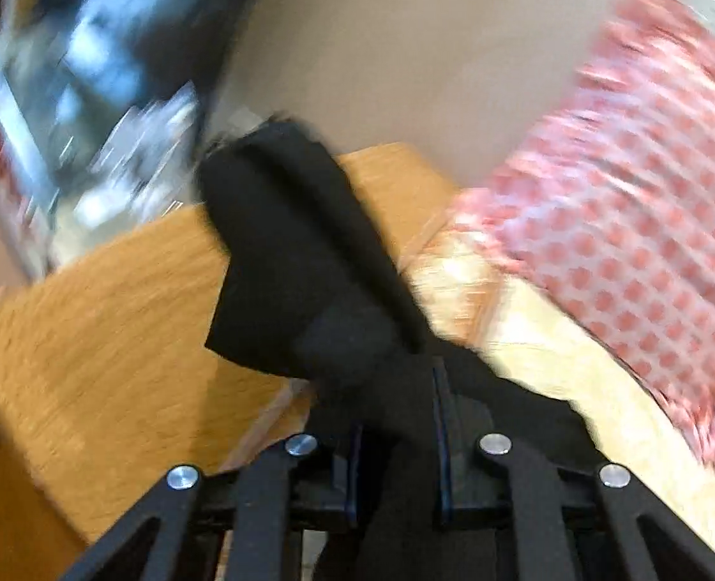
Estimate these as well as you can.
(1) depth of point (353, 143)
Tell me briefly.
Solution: Point (353, 143) lies at roughly 658 millimetres from the camera.
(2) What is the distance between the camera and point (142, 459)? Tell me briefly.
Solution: Judging by eye, point (142, 459) is 161 millimetres from the camera.
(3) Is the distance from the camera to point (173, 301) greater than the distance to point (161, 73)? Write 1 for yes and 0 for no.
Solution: 0
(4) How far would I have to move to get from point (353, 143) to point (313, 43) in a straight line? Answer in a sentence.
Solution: The direct distance between point (353, 143) and point (313, 43) works out to 209 millimetres.
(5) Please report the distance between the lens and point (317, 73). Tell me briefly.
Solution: The distance between the lens and point (317, 73) is 631 millimetres.
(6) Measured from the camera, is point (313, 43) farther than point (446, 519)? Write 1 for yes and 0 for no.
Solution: 1
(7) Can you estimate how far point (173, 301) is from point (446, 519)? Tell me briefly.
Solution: The estimated distance from point (173, 301) to point (446, 519) is 214 millimetres.
